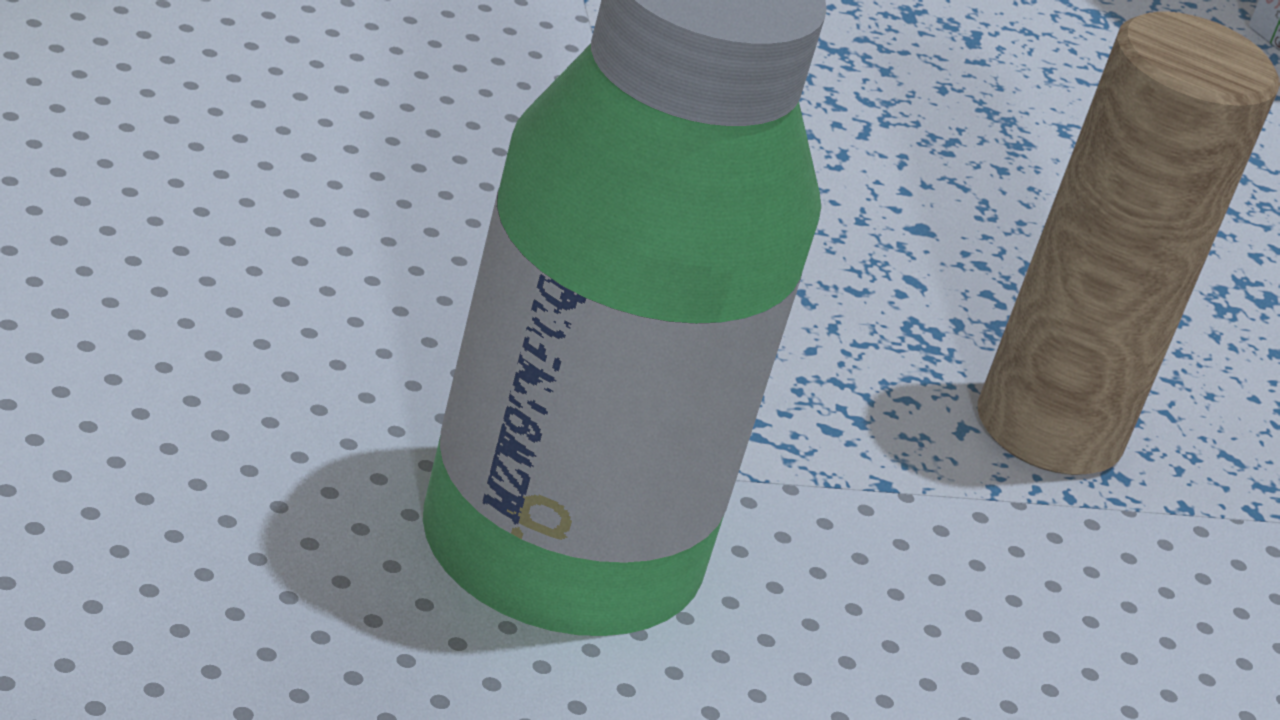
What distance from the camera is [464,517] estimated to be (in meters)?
0.410

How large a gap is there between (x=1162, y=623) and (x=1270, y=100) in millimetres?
86

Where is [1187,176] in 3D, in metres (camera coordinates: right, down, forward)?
(0.087, -0.029, 0.436)

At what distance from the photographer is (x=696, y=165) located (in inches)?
14.56

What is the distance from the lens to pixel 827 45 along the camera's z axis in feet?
1.891

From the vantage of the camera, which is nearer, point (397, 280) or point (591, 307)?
point (591, 307)

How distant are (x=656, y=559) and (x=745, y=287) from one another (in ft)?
0.164

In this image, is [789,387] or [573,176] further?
[789,387]

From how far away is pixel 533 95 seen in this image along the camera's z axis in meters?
0.534

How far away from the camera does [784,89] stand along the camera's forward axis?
1.214 feet

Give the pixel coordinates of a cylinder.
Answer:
(1126,240)

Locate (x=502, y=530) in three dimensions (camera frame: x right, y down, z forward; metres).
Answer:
(-0.020, 0.025, 0.405)

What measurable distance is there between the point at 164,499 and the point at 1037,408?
14.8 centimetres

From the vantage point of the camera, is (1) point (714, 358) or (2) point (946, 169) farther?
(2) point (946, 169)

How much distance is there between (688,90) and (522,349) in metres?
0.047

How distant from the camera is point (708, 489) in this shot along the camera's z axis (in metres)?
0.404

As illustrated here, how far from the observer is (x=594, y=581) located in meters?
0.406

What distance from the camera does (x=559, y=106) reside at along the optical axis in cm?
37.9
